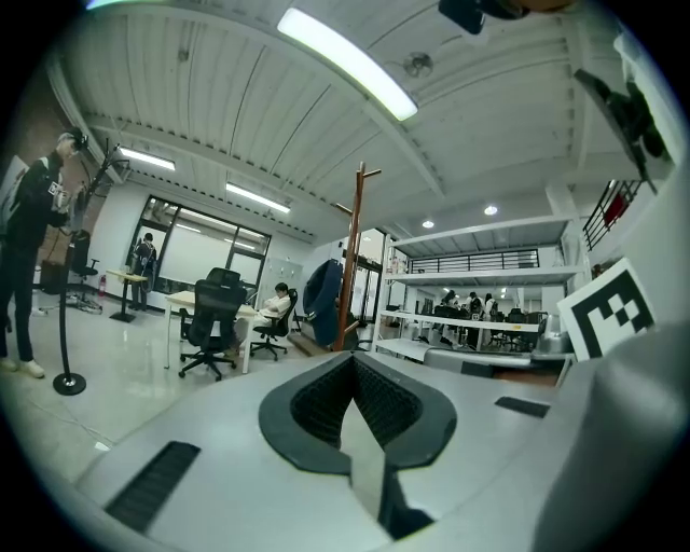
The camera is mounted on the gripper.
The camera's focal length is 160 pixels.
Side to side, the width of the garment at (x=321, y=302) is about 4.6 in.
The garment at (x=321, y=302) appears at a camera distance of 19.6 in.
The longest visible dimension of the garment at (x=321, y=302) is 10.6 in.
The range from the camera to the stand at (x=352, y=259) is 24.5 in.
